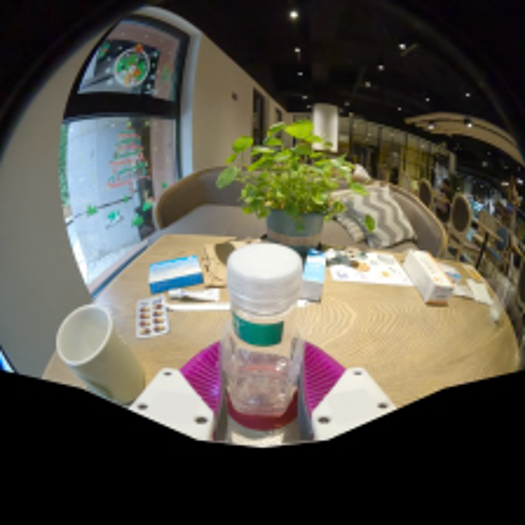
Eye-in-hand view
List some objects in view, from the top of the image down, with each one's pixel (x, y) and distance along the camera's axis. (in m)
potted green plant: [294, 188], 0.358 m
grey sofa: [193, 205], 1.319 m
zigzag patterned pillow: [392, 226], 1.039 m
brown paper bag: [214, 256], 0.387 m
blue medicine box: [315, 266], 0.360 m
white paper sheet: [373, 268], 0.433 m
white orange box: [423, 270], 0.346 m
blue medicine box: [165, 275], 0.344 m
white tube: [212, 296], 0.338 m
pill blister pack: [151, 312], 0.293 m

